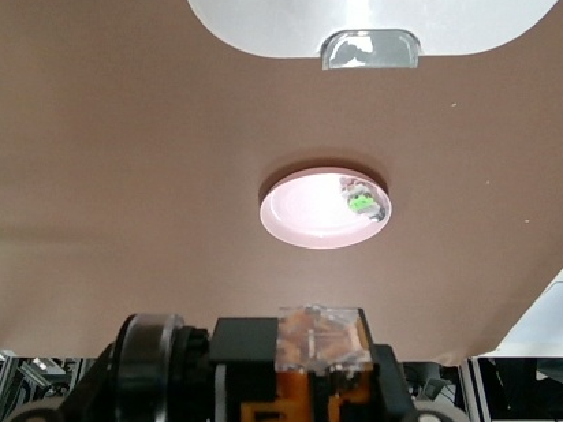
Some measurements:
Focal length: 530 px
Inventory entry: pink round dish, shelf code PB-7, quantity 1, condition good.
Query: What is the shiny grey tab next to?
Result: It is at the edge of the large white rounded object.
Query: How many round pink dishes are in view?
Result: One
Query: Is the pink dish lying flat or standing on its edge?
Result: Lying flat
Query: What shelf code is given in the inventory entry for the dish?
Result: PB-7
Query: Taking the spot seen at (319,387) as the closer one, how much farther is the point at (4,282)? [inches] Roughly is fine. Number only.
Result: 33
